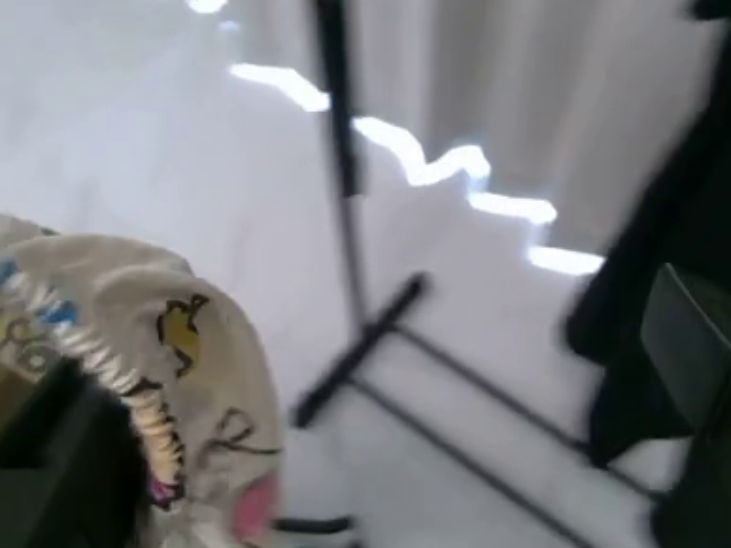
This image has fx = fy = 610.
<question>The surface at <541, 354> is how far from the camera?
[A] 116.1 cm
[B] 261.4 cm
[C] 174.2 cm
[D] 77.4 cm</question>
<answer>A</answer>
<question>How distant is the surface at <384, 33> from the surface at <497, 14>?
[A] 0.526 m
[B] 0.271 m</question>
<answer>B</answer>
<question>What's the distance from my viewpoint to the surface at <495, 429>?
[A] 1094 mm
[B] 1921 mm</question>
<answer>A</answer>
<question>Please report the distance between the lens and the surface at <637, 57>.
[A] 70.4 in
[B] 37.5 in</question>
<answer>B</answer>
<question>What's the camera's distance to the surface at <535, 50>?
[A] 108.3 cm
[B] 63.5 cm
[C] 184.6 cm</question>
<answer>A</answer>
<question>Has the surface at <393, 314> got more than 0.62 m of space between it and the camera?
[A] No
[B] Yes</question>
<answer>B</answer>
